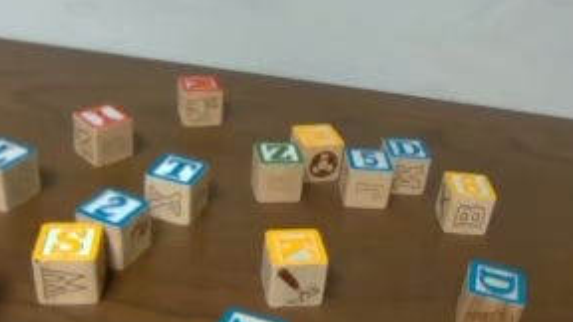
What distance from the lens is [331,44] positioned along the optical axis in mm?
601

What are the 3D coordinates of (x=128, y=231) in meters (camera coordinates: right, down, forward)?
(-0.084, 0.038, 0.353)

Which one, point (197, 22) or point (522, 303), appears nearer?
point (522, 303)

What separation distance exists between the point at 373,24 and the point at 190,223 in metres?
0.281

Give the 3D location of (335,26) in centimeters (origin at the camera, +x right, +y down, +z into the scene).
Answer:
(4.6, -12.2, 59.2)

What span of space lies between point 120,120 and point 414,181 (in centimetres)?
20.7

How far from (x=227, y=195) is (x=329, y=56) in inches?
8.79

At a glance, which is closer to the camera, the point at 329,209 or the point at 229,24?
the point at 329,209

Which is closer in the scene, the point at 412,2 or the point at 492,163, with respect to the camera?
the point at 492,163

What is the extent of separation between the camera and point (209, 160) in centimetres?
47.5

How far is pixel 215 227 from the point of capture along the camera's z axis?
1.324 ft

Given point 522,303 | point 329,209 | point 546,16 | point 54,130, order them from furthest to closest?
point 546,16
point 54,130
point 329,209
point 522,303

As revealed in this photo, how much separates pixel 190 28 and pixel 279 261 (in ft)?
1.091

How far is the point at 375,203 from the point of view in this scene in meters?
0.437

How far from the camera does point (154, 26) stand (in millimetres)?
608

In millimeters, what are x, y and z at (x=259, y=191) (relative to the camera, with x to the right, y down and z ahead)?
(-17, 21, 430)

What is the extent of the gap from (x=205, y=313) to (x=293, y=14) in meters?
0.332

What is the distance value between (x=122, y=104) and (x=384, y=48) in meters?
0.238

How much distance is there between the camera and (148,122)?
1.684ft

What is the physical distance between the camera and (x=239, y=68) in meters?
0.620

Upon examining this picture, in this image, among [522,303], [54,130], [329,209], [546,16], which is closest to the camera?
[522,303]

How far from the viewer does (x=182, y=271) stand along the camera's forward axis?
0.365m

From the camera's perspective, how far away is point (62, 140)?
476 mm
